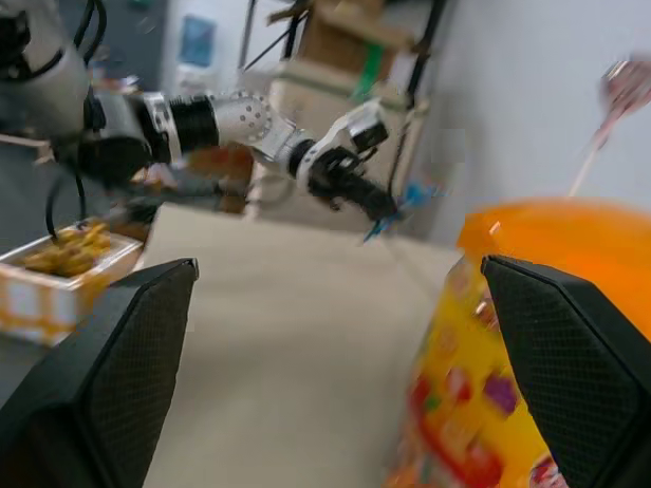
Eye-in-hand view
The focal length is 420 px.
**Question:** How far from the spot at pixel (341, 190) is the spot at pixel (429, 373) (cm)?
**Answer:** 25.8

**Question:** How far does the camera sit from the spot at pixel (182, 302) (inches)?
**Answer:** 3.6

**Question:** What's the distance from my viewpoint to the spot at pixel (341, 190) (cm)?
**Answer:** 47.0

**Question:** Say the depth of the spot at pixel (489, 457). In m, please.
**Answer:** 0.209

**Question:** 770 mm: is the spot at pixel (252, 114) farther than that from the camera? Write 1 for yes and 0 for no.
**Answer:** 0

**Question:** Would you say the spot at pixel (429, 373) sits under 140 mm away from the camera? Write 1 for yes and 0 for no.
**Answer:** 0

